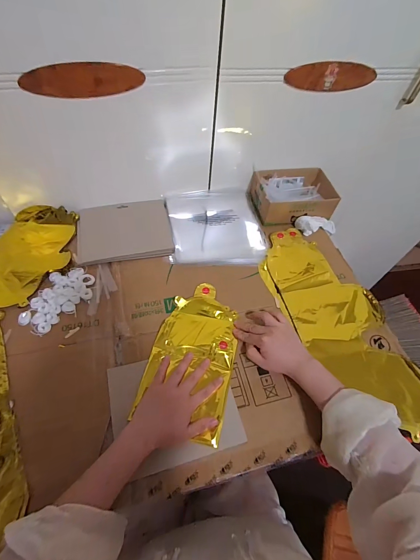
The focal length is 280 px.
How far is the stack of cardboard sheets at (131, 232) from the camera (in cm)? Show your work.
Opposite edges: (76, 239), (170, 227)
Physical size ≈ 21.8 cm
Size in pixels = √((170 - 76)² + (239 - 227)²) = 95 px
Depth = focal length · physical size / size in pixels = 280 · 21.8 / 95 = 64.3 cm
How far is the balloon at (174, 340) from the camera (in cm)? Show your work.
Opposite edges: (236, 314), (194, 441)
Physical size ≈ 23.8 cm
Size in pixels = √((236 - 194)² + (441 - 314)²) = 134 px
Depth = focal length · physical size / size in pixels = 280 · 23.8 / 134 = 49.7 cm
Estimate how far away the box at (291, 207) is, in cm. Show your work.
Opposite edges: (250, 199), (337, 192)
Physical size ≈ 22.1 cm
Size in pixels = √((337 - 250)² + (199 - 192)²) = 87 px
Depth = focal length · physical size / size in pixels = 280 · 22.1 / 87 = 71.1 cm
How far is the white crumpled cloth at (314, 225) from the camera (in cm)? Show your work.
Opposite edges: (294, 226), (334, 226)
Physical size ≈ 9.9 cm
Size in pixels = 334 - 294 = 40 px
Depth = focal length · physical size / size in pixels = 280 · 9.9 / 40 = 69.3 cm
